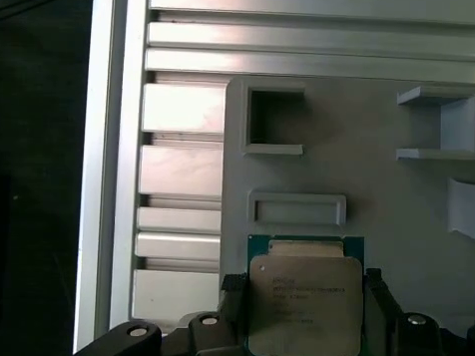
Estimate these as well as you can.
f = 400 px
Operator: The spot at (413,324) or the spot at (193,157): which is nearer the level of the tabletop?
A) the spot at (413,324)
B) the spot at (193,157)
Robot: B)
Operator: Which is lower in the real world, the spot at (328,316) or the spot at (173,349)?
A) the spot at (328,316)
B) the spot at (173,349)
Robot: A)
